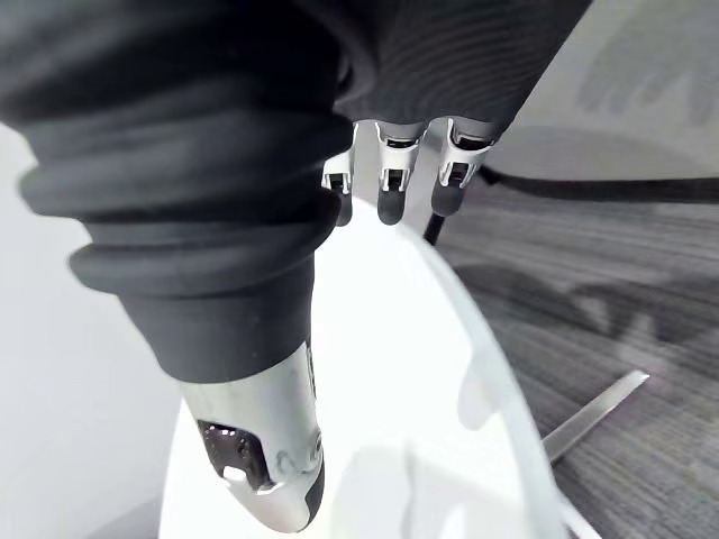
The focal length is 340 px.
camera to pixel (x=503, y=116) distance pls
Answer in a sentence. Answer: Relative to the camera, pixel (x=503, y=116) sits at a depth of 8.5 cm.
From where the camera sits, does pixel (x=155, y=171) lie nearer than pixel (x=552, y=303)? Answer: yes
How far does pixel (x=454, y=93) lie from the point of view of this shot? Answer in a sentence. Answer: The camera is separated from pixel (x=454, y=93) by 7.1 cm.
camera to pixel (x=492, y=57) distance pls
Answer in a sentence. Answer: The range from the camera to pixel (x=492, y=57) is 6.1 cm.
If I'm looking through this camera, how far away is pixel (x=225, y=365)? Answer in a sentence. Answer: The range from the camera to pixel (x=225, y=365) is 6.2 cm.
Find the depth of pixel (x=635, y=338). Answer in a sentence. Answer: From where the picture was taken, pixel (x=635, y=338) is about 52.8 cm away.
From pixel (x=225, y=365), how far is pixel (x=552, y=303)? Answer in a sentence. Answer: A string stretched from pixel (x=225, y=365) to pixel (x=552, y=303) would measure 70.4 cm.
